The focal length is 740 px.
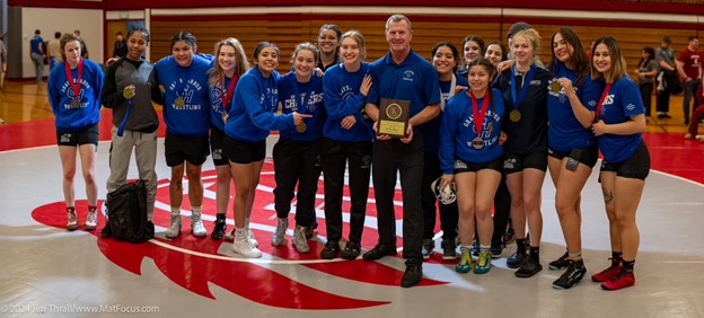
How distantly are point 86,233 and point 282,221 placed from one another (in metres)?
1.82

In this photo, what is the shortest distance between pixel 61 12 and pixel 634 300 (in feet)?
80.3

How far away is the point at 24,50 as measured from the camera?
25031 mm

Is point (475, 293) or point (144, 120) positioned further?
point (144, 120)

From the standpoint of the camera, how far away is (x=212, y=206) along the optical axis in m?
7.95

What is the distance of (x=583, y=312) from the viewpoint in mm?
4934

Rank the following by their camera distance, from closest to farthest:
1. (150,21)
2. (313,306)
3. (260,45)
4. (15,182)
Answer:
(313,306)
(260,45)
(15,182)
(150,21)

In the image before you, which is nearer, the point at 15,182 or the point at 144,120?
the point at 144,120

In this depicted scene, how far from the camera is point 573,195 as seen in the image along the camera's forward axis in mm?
5500

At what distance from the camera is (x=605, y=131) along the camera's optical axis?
521 centimetres

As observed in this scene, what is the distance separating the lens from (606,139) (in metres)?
5.32

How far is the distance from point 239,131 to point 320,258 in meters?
1.24

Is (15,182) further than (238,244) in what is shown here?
Yes

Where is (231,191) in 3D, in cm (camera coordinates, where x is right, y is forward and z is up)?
(-142, 880, -38)

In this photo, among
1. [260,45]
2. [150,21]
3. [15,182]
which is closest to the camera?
[260,45]

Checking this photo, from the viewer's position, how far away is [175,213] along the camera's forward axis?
22.1 feet

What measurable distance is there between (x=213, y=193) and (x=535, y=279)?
4.21 m

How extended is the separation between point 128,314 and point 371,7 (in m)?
17.1

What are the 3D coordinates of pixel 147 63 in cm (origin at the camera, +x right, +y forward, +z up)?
(-186, 677, 87)

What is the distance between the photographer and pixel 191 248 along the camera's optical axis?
250 inches

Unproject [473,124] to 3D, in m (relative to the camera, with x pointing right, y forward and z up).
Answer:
(0.91, 5.60, 0.26)

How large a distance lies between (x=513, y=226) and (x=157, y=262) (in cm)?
286

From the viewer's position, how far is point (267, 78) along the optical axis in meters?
6.05
